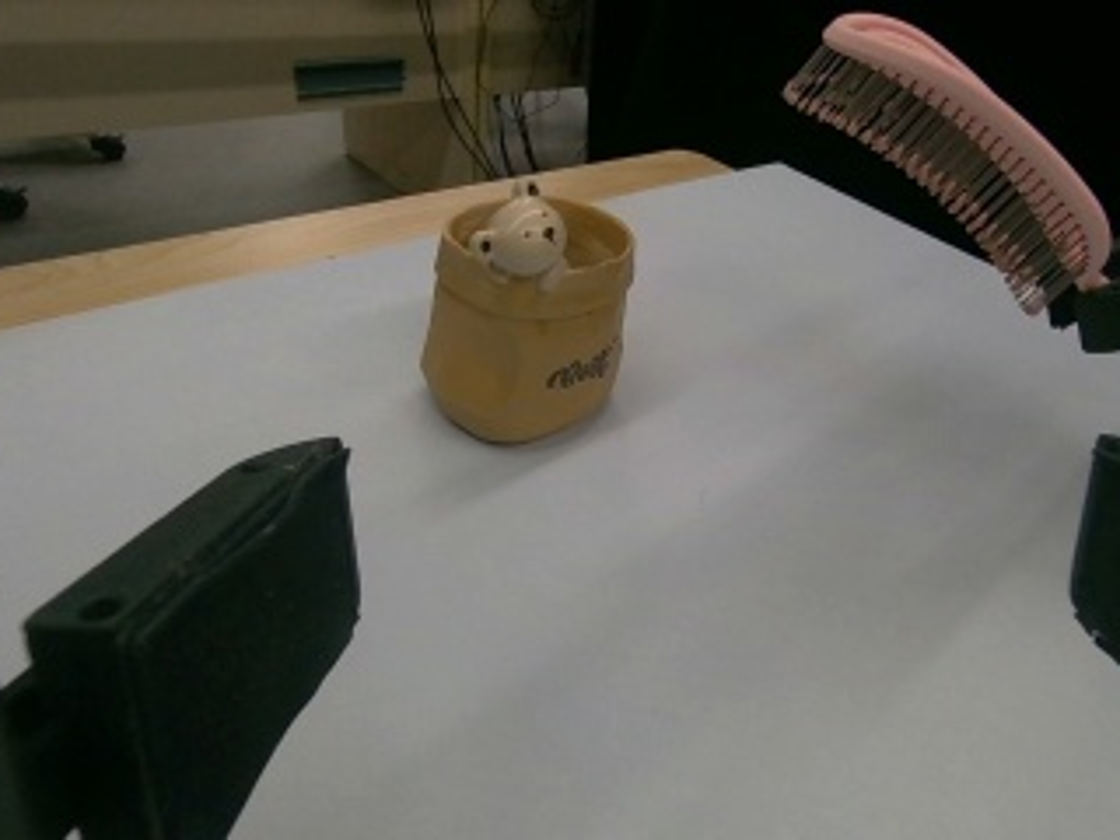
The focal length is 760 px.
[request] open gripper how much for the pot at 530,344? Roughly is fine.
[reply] 7 cm.
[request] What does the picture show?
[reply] A yellowish-tan pot with a small bear figure peeking over its rim stands on a white-covered table, with dark gripper jaws in front and a pink hairbrush at the upper right.
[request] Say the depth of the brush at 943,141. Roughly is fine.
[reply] 24 cm.
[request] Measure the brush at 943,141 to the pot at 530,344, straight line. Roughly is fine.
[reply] 16 cm.
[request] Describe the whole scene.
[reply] A table with a light wooden edge is covered by a white sheet, and a tan pot decorated with a little bear stands on it. Dark gripper jaws reach in from the left and right, and a pink hairbrush is held up at the upper right. Behind the table are hanging cables, a gray floor and a large black area.
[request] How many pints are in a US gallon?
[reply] There are 8 pints in a US gallon.
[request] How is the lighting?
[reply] Rather dim, with soft shadows
